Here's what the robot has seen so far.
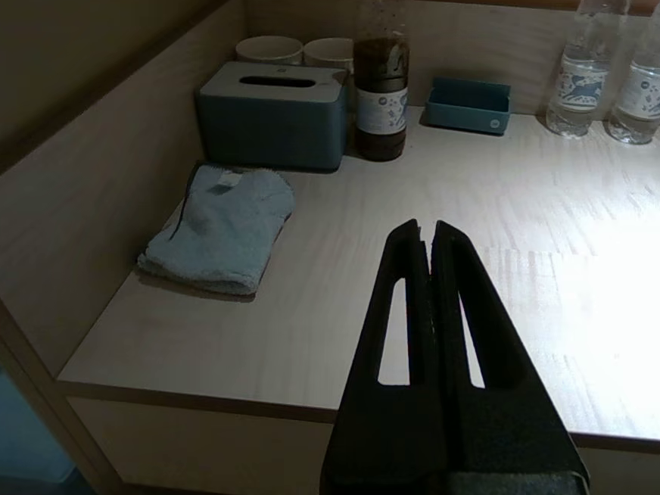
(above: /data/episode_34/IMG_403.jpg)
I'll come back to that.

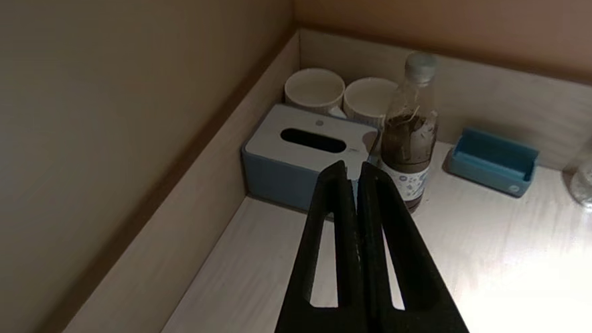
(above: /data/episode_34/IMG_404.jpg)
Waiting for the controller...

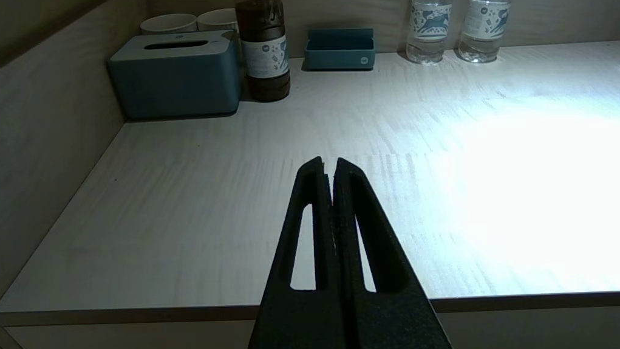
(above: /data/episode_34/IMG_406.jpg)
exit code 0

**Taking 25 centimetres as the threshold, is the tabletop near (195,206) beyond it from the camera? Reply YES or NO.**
YES

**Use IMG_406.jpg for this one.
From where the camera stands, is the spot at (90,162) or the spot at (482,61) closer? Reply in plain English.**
The spot at (90,162) is the nearer one.

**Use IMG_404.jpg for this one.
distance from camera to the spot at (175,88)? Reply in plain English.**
About 43.3 centimetres.

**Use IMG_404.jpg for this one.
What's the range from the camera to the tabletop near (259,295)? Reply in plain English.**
Close to 52.2 centimetres.

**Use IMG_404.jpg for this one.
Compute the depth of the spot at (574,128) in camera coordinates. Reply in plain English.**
Looks like 58.7 centimetres.

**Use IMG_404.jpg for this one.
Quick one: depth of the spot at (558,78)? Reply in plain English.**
The spot at (558,78) sits about 55.8 centimetres away.

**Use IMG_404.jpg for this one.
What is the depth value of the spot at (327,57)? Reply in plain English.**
Approximately 66.9 centimetres.

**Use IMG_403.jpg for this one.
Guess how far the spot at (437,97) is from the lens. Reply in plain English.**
Depth: 69.9 centimetres.

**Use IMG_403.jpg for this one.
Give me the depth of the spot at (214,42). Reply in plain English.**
61.2 centimetres or so.

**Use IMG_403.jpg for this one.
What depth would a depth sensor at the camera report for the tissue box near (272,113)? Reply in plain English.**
That's 56.0 centimetres.

